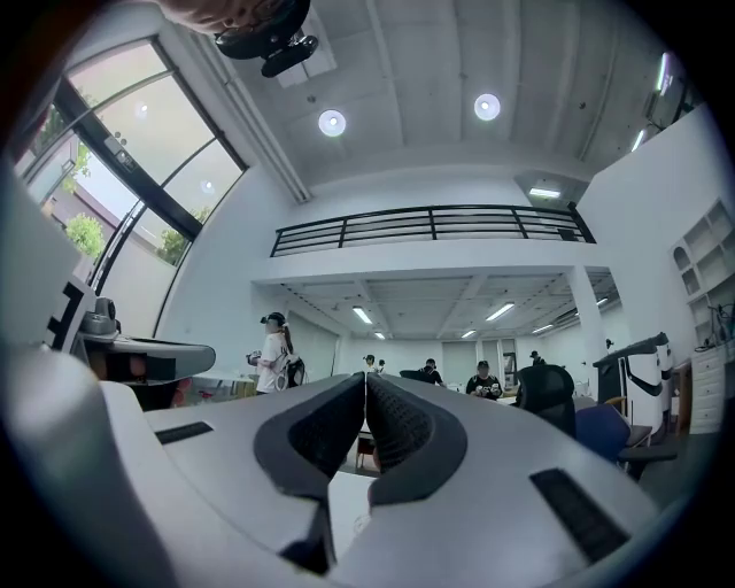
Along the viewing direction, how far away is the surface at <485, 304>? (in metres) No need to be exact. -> 3.5m
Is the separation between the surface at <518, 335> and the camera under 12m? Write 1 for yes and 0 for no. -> 1
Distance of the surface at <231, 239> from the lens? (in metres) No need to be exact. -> 2.3m
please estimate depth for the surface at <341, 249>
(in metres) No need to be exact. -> 2.5m
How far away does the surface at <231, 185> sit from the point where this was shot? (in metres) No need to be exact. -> 2.4m
